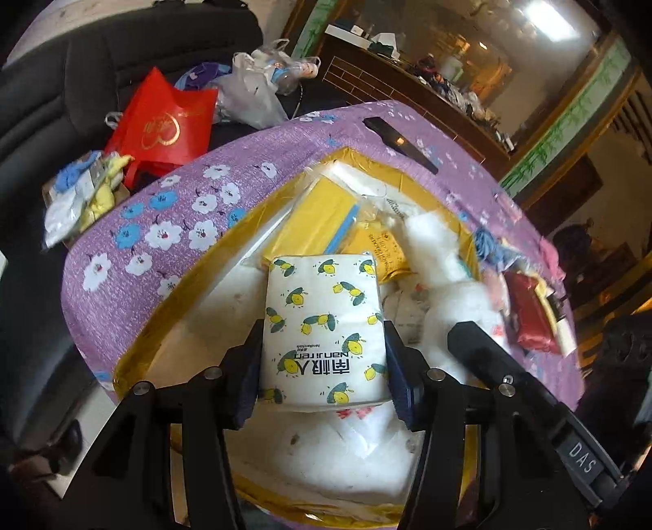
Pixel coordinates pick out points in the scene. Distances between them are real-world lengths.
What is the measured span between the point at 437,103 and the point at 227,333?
1298mm

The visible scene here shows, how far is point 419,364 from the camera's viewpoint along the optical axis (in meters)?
0.085

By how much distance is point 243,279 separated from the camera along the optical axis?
153 mm

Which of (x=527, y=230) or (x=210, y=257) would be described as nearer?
(x=210, y=257)

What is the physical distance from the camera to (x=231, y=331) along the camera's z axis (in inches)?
5.28

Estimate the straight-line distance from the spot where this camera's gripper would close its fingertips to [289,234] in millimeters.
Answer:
62

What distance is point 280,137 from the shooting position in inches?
10.02

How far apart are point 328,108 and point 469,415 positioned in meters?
1.248

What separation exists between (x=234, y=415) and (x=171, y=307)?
6.6cm

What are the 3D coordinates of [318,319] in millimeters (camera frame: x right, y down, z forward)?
(-2, 23, 107)

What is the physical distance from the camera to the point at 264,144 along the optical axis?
239mm

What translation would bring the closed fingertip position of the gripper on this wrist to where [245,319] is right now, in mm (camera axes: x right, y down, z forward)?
(-46, -4, 11)

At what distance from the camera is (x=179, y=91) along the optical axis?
19.61 inches

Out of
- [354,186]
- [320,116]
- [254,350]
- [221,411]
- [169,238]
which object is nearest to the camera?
[221,411]

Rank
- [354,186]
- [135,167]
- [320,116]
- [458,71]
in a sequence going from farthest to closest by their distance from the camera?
[458,71]
[135,167]
[320,116]
[354,186]

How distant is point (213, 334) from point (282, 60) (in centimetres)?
119.5

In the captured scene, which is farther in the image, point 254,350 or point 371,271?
point 371,271

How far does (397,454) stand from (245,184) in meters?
0.237

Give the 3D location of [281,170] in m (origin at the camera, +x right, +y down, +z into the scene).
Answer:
(-0.040, -0.092, 0.227)

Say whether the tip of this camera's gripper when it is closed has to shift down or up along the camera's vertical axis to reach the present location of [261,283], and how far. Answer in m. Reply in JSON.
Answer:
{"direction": "up", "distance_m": 0.024}

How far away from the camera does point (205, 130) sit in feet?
1.721

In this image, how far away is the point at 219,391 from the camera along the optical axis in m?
0.071

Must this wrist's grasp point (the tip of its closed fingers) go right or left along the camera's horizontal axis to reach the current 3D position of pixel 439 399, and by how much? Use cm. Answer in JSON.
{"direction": "right", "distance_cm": 3.7}

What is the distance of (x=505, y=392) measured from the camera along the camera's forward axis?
6.2 cm

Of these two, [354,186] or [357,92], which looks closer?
[354,186]

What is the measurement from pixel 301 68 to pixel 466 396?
3.910 feet

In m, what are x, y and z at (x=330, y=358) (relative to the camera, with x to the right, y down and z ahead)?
(0.003, 0.037, 0.097)
